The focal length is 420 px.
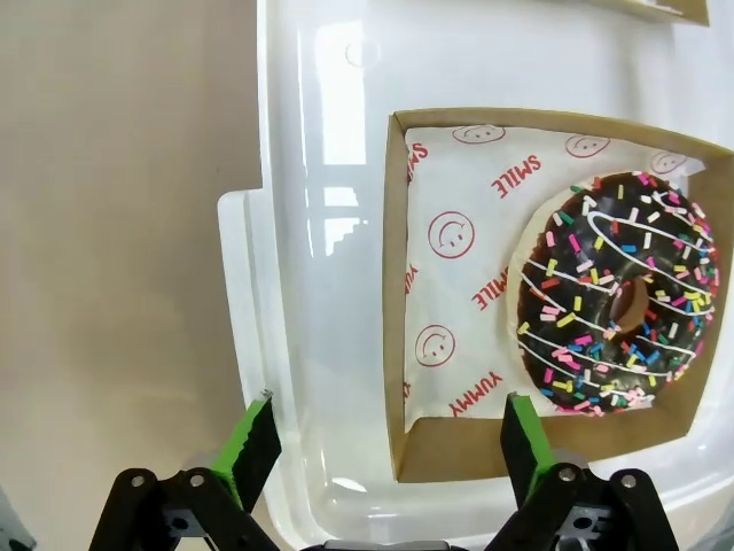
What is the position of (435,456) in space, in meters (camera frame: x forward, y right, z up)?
(0.159, 0.028, -0.070)

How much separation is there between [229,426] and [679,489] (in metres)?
0.255

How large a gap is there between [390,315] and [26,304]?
0.190 meters

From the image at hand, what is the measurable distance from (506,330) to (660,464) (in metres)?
0.146

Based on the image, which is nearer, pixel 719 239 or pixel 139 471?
pixel 139 471

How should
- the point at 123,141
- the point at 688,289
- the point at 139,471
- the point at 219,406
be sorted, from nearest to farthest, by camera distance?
the point at 139,471, the point at 688,289, the point at 123,141, the point at 219,406

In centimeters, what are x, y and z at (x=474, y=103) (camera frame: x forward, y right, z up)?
(14.1, 4.0, 6.7)

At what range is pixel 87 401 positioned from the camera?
181 millimetres

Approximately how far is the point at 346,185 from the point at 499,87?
69 mm

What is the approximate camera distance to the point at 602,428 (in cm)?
15.8

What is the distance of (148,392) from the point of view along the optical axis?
0.585 feet

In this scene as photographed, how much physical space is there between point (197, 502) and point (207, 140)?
0.424 feet

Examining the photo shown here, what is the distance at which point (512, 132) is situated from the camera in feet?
0.453

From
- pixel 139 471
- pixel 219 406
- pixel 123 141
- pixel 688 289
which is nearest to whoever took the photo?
pixel 139 471

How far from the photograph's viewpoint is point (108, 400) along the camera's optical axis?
0.592 feet

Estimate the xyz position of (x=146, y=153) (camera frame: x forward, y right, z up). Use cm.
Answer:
(15.1, -9.2, 5.5)

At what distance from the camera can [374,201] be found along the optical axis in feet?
0.487

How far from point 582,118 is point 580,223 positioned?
0.036m

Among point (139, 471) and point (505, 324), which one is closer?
point (139, 471)

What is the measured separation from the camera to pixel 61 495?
20.2cm

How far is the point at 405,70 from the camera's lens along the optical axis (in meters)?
0.138

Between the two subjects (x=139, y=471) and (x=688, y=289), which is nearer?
(x=139, y=471)

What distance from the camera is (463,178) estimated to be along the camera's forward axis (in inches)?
5.69
